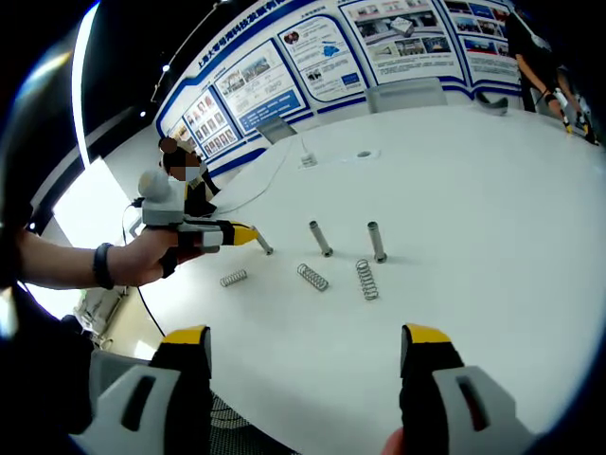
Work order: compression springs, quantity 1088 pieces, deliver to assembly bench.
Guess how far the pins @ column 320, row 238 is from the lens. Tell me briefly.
Looks like 0.26 meters.
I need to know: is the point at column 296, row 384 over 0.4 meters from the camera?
no
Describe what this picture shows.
A wide-angle view past a gripper's yellow-tipped jaws shows a white table with three metal pins and three springs, while a person's hand at the left holds another yellow-tipped gripper near one of the pins.
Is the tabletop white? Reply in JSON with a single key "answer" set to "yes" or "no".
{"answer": "yes"}
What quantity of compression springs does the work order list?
The work order lists 1088 pieces.
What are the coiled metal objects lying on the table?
Metal springs
